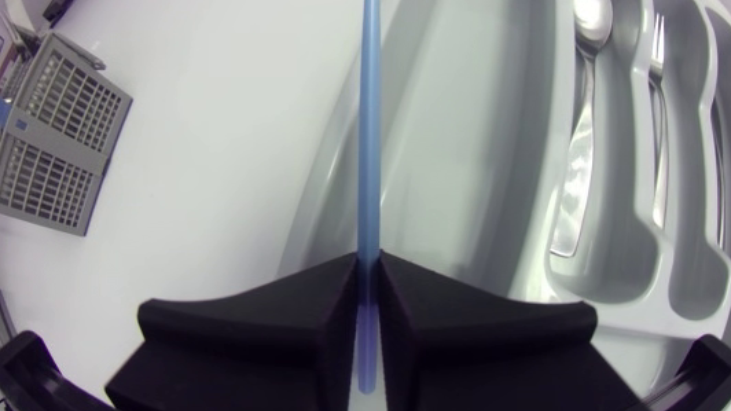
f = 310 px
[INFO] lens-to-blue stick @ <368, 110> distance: 3.8 in.
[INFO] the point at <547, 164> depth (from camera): 3.9 in.
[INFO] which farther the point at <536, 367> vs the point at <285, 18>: The point at <285, 18>.
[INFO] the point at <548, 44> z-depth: 4.5 in.
